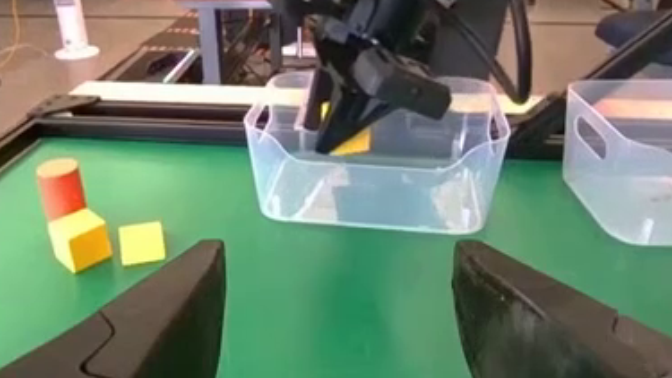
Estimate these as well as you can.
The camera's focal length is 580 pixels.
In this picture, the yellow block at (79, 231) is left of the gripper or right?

Pretty sure it's left.

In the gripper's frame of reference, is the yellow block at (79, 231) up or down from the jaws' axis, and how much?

Shift 123mm down.

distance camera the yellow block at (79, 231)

I'd estimate 400mm.

